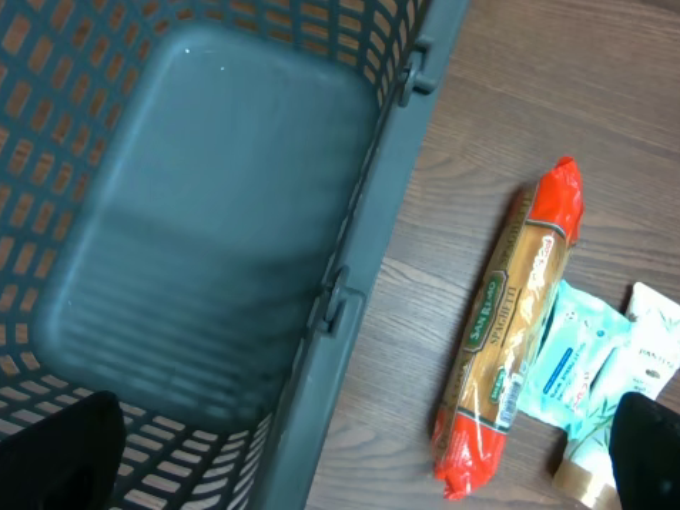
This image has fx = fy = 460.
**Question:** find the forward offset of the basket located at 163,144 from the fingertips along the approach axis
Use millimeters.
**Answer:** That'd be 373 millimeters.

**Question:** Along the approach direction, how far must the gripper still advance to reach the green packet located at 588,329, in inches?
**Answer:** 11.0 inches ahead.

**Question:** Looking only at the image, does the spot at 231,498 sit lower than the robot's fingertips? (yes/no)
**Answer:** Yes.

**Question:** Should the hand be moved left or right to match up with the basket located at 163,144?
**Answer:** The basket located at 163,144? left.

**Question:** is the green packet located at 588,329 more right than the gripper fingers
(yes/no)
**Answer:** Yes

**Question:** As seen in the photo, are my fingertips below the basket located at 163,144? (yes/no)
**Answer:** Yes.

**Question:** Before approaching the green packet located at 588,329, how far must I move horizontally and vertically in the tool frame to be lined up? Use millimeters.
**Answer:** Move the gripper 209 millimeters to the right and 176 millimeters down.

